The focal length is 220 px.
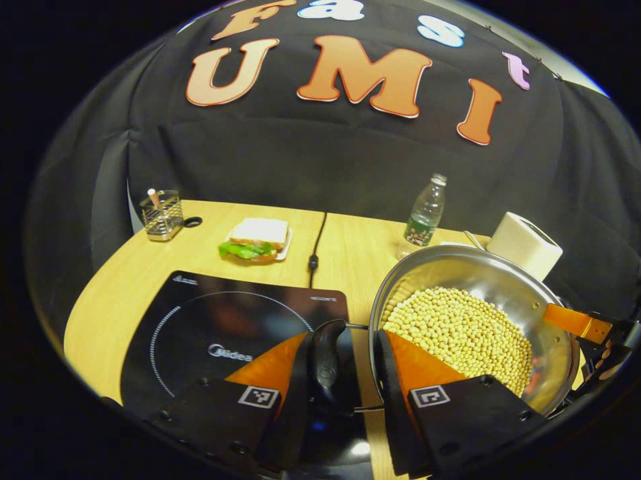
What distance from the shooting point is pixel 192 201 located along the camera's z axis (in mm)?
638

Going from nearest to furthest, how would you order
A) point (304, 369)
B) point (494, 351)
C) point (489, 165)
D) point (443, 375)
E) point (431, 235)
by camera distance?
point (443, 375) → point (304, 369) → point (494, 351) → point (431, 235) → point (489, 165)

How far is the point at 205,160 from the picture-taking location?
59.6cm

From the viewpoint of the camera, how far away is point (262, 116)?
0.52 metres

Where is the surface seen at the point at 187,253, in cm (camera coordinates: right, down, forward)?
(-29.1, 3.1, 39.9)

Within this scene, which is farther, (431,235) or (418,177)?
(418,177)

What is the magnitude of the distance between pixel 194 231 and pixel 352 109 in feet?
1.84

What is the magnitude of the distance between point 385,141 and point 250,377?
648 mm

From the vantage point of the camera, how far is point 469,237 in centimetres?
60.6

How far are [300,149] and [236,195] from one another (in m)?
0.28

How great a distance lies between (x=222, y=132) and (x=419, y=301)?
2.335 ft

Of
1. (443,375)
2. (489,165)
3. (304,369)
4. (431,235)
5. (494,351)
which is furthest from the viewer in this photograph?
(489,165)

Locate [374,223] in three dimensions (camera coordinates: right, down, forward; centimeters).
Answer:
(16.2, -5.7, 63.0)

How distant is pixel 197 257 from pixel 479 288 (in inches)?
19.96

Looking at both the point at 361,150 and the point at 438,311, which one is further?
the point at 361,150

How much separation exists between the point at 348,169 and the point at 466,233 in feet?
1.60

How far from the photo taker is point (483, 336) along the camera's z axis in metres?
0.18

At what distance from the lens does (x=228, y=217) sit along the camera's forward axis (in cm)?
55.7

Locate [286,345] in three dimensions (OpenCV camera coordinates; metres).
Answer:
(-0.023, 0.075, 0.118)

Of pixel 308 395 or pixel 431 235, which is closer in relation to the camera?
pixel 308 395

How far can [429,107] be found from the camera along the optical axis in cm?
45.4

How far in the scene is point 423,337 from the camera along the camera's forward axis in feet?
0.58

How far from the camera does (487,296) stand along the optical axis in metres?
0.22
